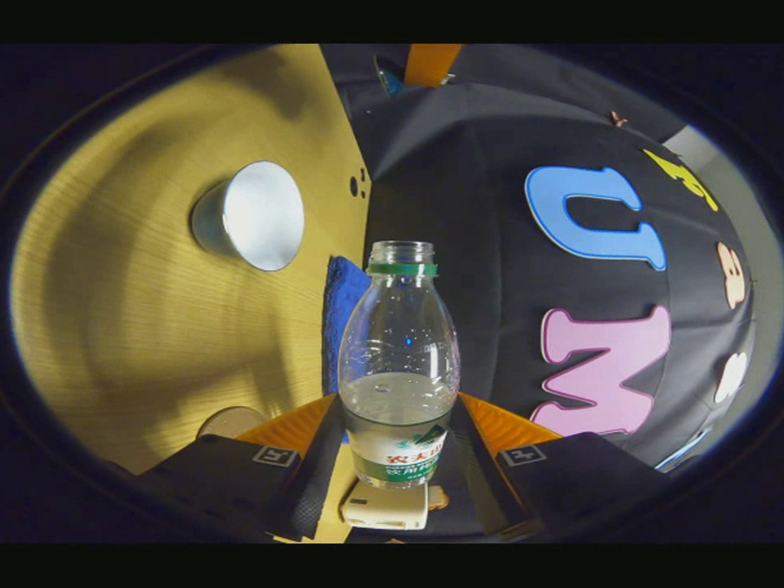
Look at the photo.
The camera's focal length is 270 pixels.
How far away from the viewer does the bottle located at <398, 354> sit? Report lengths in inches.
Its depth is about 4.5 in.
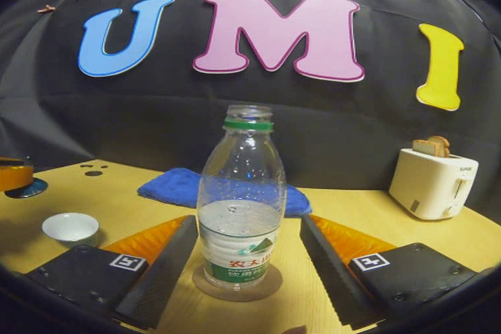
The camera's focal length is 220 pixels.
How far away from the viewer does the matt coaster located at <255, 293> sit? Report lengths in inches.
Its depth is about 7.4 in.
